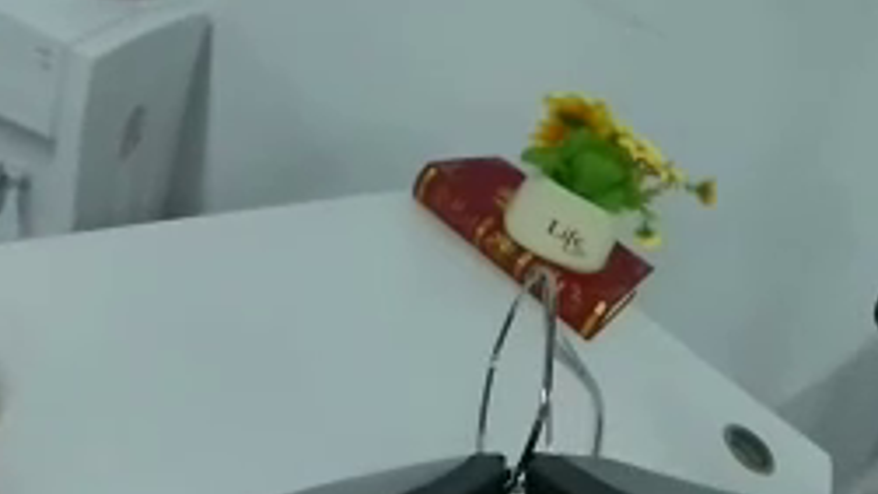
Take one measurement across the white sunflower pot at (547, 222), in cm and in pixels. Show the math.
True size ~ 12.4 cm
Edge pixels: (511, 200), (609, 254)
Size in the image = sqrt((609 - 511)**2 + (254 - 200)**2) = 112 px
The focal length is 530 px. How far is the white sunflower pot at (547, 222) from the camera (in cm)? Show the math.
Distance from the camera = focal length * true size / size in the image = 530 * 12.4 / 112 = 58.7 cm
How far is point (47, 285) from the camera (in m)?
0.287
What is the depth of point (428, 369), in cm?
41.6
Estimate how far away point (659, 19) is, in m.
0.758
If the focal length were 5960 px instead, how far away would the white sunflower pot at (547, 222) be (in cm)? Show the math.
Distance from the camera = focal length * true size / size in the image = 5960 * 12.4 / 112 = 659.9 cm
